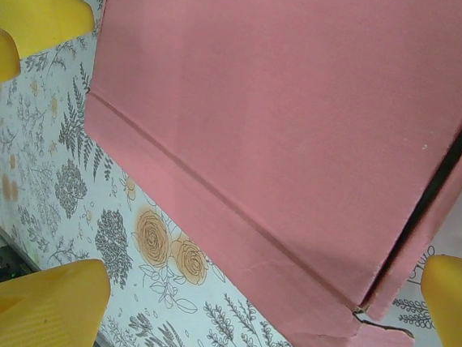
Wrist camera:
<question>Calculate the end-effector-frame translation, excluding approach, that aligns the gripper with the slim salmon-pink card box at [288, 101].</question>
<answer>right: 8 mm, up: 42 mm</answer>
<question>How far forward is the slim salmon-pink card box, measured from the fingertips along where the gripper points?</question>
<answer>35 mm</answer>
